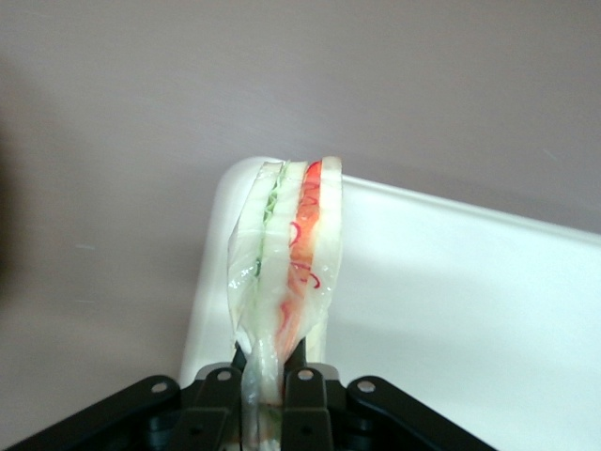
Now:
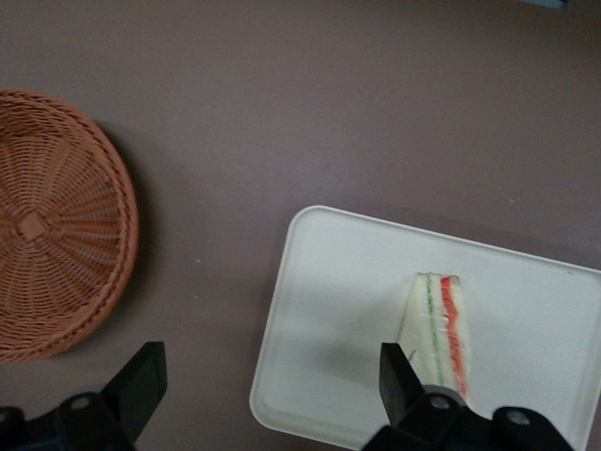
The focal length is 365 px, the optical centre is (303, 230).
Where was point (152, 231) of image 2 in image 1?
[17, 204]
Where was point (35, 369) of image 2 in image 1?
out of view
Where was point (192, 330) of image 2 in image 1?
[89, 354]
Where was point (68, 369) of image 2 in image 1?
out of view
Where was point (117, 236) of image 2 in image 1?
out of view
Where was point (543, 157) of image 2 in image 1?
out of view
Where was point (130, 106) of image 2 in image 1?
out of view
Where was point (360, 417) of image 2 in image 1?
out of view
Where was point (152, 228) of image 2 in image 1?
[16, 199]
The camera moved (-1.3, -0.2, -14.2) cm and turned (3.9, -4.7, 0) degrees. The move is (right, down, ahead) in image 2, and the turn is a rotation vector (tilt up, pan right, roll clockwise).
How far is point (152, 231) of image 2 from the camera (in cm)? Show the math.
Same point in image 1: (17, 204)
Lens distortion: small
Corrected for the turn = (17, 204) rotated by (-3.9, 4.7, 0) degrees = (63, 230)
Disparity in x = 63 - 152 = -89 px
Pixels from centre = 63 - 303 = -240 px
Depth = (focal length × move right - pixels from centre × move ahead) / disparity = (365 × (-1.3) - (-240) × (-14.2)) / (-89) = (-474.5 - 3408) / (-89) = -3882.5 / (-89) = 43.6 cm
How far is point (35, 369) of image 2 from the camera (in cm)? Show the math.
Same point in image 1: out of view, so can't triangulate
Depth ≈ 43.8 cm
